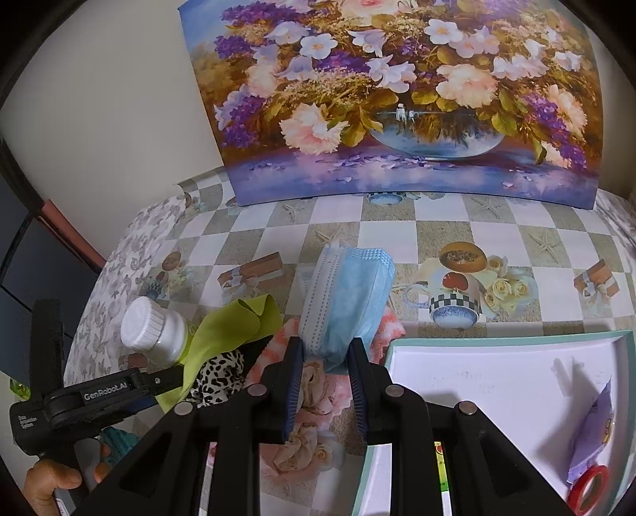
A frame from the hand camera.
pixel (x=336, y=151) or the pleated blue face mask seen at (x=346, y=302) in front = pleated blue face mask seen at (x=346, y=302)
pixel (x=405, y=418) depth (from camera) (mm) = 60
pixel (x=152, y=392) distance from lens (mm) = 139
